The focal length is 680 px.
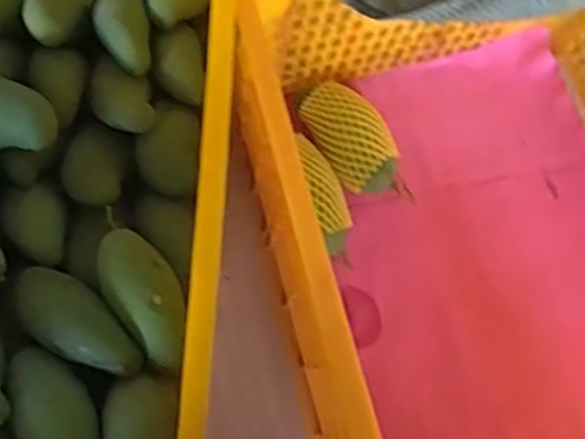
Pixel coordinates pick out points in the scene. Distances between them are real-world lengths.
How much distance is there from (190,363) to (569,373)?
1.631ft

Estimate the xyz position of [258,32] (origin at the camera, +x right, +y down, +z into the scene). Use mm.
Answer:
(-28, -148, 525)

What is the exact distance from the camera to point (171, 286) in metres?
0.546

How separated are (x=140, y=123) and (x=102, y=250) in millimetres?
125

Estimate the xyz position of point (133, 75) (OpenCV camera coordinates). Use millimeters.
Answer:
(-152, -137, 622)

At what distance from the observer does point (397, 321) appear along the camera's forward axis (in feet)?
2.597

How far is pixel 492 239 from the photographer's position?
808 millimetres

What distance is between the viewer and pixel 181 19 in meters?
0.655

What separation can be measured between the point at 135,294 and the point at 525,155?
535 millimetres

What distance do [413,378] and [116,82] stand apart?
0.447m

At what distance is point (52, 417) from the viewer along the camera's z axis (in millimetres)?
504

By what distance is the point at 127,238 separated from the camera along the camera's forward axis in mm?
565

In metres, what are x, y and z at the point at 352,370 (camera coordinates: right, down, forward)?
(0.037, 0.100, 0.493)

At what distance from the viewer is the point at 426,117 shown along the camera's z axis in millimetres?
875

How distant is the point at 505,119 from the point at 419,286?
0.239 m

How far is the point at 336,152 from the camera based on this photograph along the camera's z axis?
77.8 cm

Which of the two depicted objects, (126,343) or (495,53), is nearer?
(126,343)

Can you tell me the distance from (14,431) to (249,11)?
0.363m

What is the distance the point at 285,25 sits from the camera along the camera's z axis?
0.658 meters
